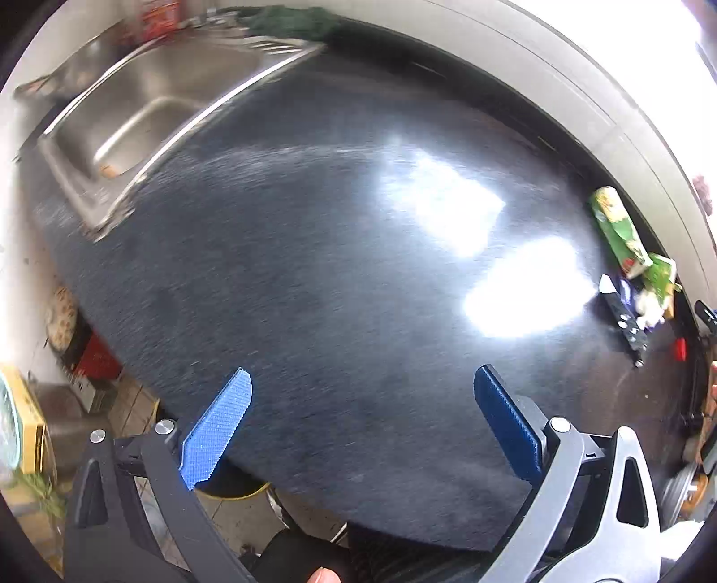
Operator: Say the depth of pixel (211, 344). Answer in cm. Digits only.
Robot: 18.8
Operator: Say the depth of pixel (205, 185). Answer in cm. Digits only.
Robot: 22.6
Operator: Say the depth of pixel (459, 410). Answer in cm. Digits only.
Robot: 20.8
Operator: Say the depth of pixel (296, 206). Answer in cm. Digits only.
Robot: 23.5
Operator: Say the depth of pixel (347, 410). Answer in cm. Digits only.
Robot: 19.3
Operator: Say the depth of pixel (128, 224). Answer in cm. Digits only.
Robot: 20.0
